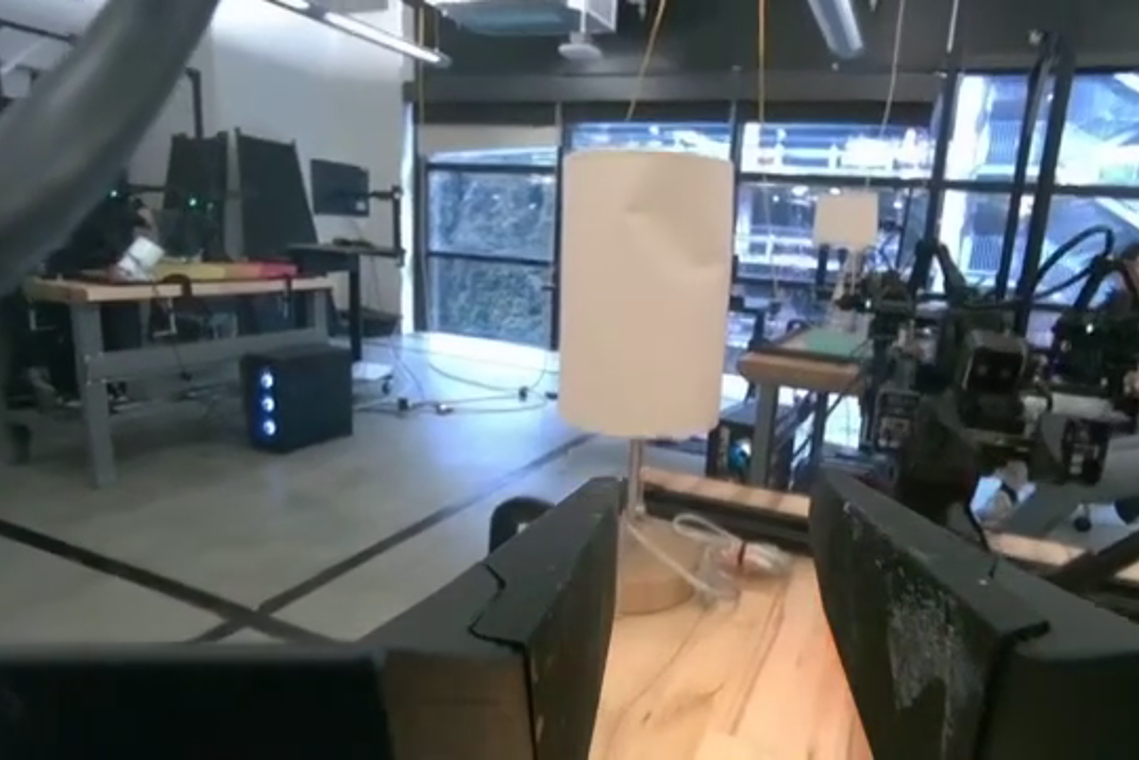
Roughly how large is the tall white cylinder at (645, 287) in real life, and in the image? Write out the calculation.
Real size ≈ 24.0 cm
Edges: (643, 436), (648, 153)
Apparent size = √((648 - 643)² + (436 - 153)²) = 283 px
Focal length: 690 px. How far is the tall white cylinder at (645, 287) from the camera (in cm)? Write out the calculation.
Distance = focal length · real size / apparent size = 690 · 24.0 / 283 = 58.5 cm
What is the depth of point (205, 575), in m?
2.311
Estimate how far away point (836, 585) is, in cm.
9.5
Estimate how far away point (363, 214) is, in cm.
490.7
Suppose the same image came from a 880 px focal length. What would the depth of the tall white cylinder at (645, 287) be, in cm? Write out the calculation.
Distance = focal length · real size / apparent size = 880 · 24.0 / 283 = 74.6 cm
